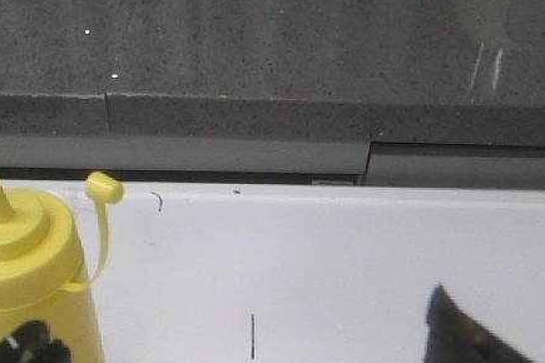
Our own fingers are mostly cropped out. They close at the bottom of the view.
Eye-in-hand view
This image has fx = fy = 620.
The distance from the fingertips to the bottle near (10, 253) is 17 centimeters.
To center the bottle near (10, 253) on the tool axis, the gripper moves 10 centimeters to the left and 5 centimeters down.
